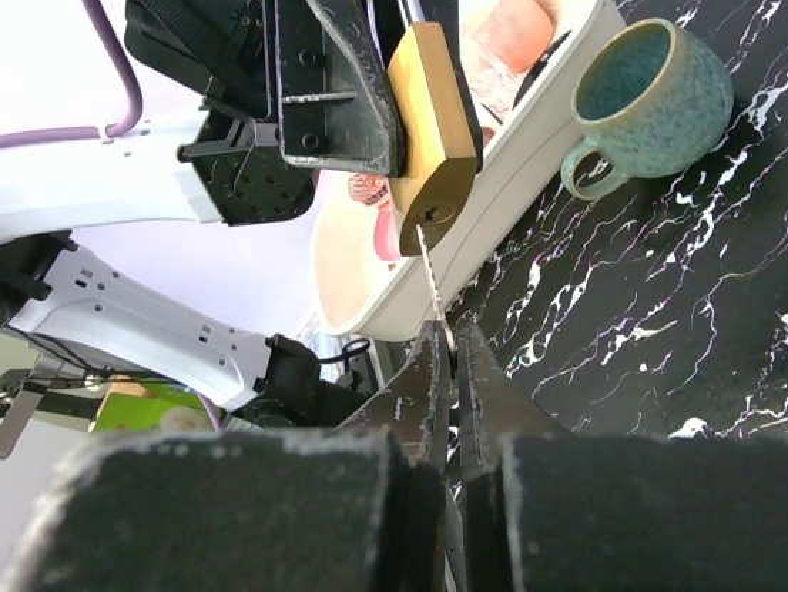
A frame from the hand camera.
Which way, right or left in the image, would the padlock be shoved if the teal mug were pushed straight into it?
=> Left.
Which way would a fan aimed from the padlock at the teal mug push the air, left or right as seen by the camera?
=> Right.
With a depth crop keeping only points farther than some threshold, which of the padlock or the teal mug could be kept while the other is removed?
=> The teal mug.
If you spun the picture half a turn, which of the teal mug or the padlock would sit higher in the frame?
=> The padlock.
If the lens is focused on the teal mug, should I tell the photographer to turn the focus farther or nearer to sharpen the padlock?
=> Nearer.
